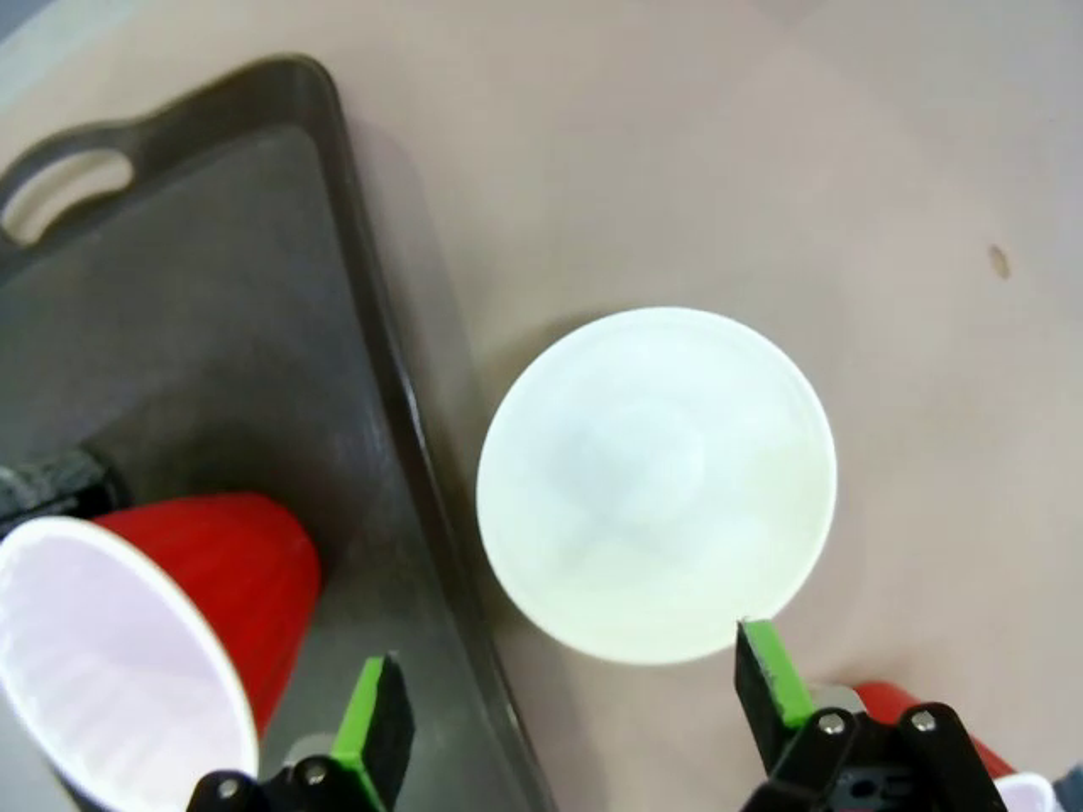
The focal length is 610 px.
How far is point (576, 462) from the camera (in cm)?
21.8
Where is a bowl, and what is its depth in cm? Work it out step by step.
Pixel: (657, 482)
Opposite edges: (656, 308), (656, 665)
Apparent span = 665 - 308 = 357 px
Actual span ≈ 13.2 cm
Depth = focal length * actual span / apparent span = 610 * 13.2 / 357 = 22.6 cm
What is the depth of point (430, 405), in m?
0.224
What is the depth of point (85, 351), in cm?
20.7
